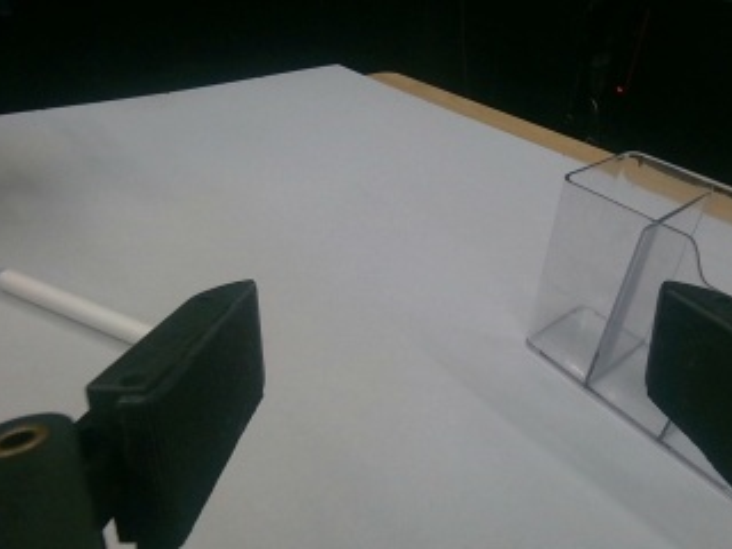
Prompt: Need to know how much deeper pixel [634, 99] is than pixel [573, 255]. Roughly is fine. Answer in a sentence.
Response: It's 1670 mm farther away.

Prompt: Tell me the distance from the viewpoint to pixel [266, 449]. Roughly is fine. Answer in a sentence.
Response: The depth is 220 mm.

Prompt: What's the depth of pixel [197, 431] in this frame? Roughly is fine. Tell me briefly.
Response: Approximately 71 mm.

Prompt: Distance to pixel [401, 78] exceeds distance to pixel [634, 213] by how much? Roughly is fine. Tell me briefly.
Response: 581 mm more distance.

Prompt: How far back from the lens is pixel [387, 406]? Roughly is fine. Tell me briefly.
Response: 240 mm, roughly.

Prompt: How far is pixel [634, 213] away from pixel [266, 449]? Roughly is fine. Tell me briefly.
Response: About 183 mm.

